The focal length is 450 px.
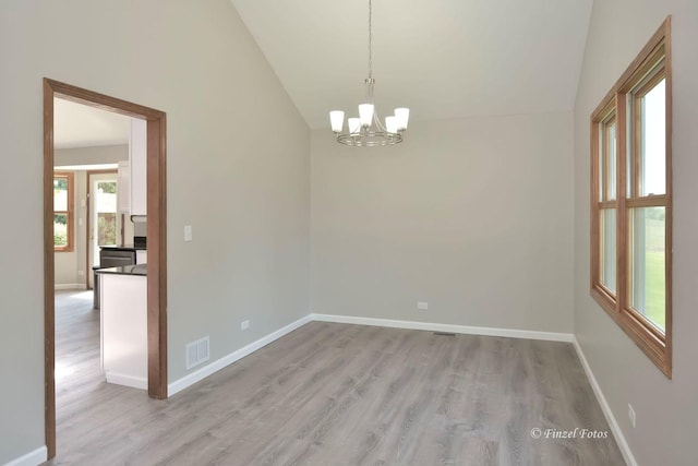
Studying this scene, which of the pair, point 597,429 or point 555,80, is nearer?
point 597,429

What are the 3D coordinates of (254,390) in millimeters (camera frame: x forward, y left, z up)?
(3633, 766, -1276)

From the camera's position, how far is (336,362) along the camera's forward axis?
170 inches

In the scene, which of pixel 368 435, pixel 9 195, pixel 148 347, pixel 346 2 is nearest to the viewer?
pixel 9 195

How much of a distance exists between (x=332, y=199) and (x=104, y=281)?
9.69 ft

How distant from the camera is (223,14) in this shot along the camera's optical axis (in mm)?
4105

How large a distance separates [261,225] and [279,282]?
0.79m

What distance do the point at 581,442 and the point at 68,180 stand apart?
925 cm

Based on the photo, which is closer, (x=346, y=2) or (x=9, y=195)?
(x=9, y=195)

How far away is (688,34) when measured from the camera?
171 cm

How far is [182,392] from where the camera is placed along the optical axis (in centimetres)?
358

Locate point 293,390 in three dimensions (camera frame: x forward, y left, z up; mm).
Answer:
(3641, 448, -1279)

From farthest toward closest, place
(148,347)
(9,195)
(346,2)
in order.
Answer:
(346,2) > (148,347) > (9,195)

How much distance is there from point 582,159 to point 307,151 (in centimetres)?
324

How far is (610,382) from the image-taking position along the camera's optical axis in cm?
304

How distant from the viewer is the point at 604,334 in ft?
10.7

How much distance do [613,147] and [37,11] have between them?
4.01m

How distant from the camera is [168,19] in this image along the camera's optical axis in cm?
344

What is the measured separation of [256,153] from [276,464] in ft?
10.0

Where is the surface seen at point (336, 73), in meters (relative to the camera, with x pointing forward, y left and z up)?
(5.01, 0.14, 1.78)

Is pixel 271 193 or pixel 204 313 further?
pixel 271 193

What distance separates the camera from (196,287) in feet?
12.6

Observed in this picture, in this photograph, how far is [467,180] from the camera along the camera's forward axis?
17.4 ft
